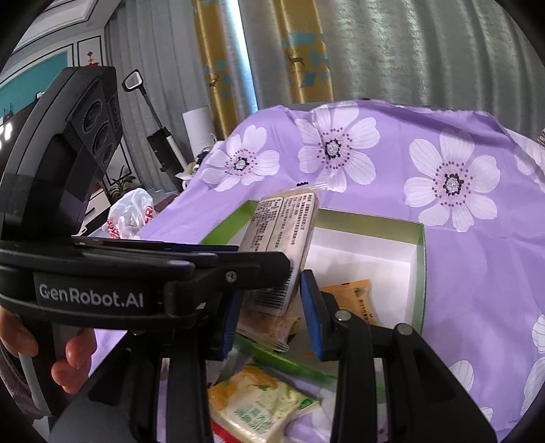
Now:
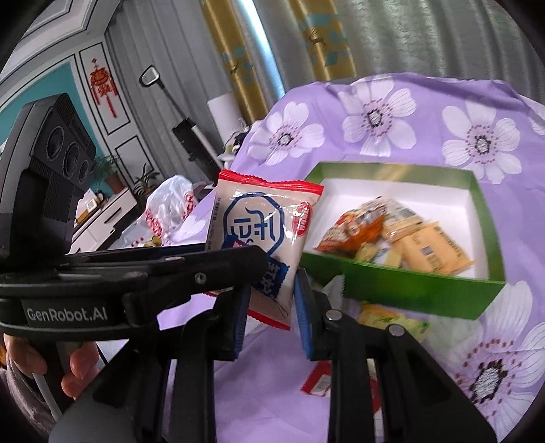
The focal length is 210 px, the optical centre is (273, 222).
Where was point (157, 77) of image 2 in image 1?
[140, 82]
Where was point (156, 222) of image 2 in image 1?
[116, 232]
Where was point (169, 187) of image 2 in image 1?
[131, 200]
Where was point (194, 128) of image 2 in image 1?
[169, 138]
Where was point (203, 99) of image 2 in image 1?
[182, 110]
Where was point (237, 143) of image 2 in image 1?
[198, 162]
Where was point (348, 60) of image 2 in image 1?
[326, 82]
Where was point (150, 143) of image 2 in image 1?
[130, 146]
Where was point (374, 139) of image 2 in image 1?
[329, 172]
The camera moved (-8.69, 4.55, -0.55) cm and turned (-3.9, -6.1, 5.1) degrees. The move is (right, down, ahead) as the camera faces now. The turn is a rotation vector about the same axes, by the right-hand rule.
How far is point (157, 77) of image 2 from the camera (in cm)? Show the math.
Match in image 1: (140, 82)
Lens distortion: too large to triangulate
Depth by eye ≈ 91.2 cm
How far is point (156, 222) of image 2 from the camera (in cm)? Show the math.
Match in image 1: (116, 232)
Lens distortion: too large to triangulate
Depth by eye ≈ 73.6 cm
